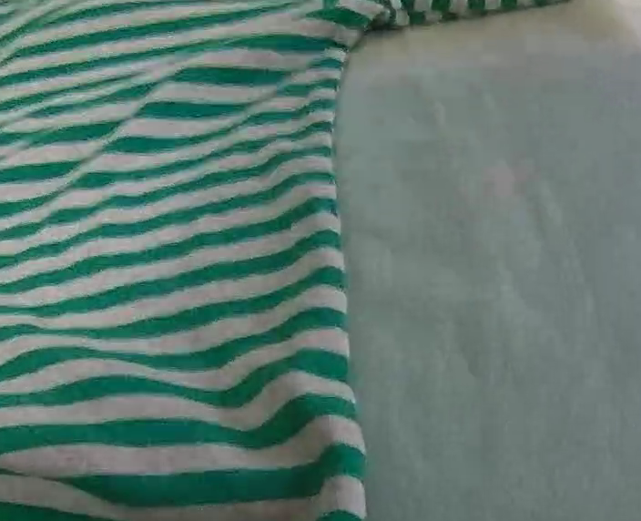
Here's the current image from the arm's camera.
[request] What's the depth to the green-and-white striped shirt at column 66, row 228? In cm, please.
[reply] It's about 28.1 centimeters away.
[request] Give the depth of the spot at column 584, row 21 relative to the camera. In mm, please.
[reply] The camera is 335 millimeters from the spot at column 584, row 21.
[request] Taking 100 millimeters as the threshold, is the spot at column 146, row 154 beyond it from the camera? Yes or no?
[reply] yes
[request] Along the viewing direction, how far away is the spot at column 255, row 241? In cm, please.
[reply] About 25.0 centimeters.
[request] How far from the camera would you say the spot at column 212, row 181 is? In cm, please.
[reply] The camera is 28.2 centimeters from the spot at column 212, row 181.
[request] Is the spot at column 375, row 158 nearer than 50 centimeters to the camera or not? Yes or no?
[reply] yes
